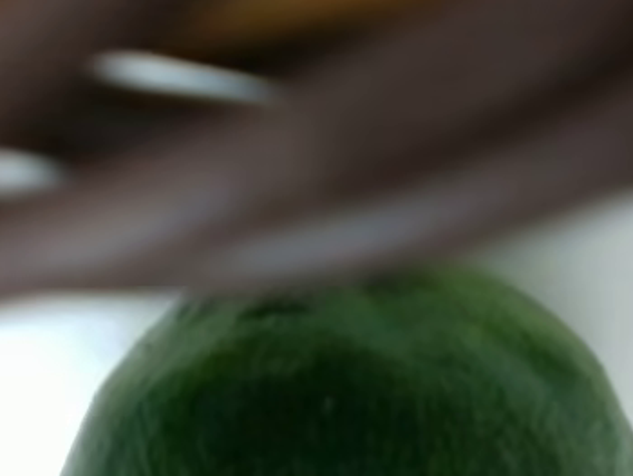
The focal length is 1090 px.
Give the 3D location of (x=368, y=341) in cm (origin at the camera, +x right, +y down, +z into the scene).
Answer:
(0.4, 0.8, 9.0)

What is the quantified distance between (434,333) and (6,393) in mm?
73

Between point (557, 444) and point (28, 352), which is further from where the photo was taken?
point (28, 352)

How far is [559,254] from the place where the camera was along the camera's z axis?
130mm

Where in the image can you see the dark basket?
(326, 60)

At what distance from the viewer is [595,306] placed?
13.2cm

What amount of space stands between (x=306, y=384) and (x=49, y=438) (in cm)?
7.1

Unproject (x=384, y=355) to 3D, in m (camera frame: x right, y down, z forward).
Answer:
(0.005, 0.009, 0.088)

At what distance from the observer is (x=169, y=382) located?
8.9cm

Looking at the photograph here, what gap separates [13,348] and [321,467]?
2.83 inches

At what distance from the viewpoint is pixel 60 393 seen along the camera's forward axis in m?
0.14

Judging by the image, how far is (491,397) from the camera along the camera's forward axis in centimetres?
8.8

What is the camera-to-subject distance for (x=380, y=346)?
89 mm

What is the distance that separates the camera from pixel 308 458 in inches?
3.22

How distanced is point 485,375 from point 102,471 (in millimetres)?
32

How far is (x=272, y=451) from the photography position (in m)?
0.08
